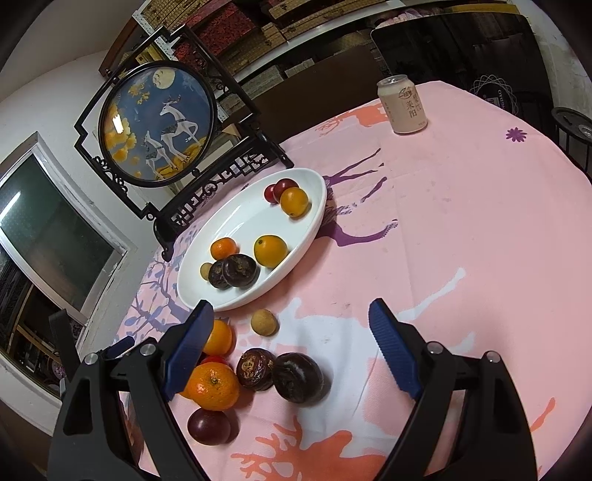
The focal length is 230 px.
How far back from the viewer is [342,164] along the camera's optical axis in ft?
1.107

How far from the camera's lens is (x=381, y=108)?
418 mm

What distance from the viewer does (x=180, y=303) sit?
33.7cm

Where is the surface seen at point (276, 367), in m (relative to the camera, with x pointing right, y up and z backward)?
(-0.012, -0.091, -0.148)

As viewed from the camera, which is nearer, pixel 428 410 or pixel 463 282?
pixel 428 410

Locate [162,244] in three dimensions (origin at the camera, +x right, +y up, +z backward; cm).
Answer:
(-33.5, -0.6, -52.0)

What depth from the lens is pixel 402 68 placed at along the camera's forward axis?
69.0 centimetres

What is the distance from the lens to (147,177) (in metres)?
0.454

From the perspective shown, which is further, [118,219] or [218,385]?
[118,219]

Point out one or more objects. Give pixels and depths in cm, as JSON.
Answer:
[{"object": "white oval plate", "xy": [264, 216], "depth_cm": 35.7}, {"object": "black carved stand", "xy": [159, 122], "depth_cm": 39.8}, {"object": "small longan", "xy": [263, 323], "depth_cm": 20.0}, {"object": "drink can", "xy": [402, 104], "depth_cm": 26.5}, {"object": "plum", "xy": [208, 426], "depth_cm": 13.4}]

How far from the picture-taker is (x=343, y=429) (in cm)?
11.3

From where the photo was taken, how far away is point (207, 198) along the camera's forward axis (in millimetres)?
607

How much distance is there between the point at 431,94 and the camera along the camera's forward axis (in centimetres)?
34.8

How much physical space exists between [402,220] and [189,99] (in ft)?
1.579

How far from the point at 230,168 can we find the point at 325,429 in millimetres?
520

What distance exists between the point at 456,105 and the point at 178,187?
159.6 centimetres

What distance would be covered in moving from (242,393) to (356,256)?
17.1 cm

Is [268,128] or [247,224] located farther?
[268,128]
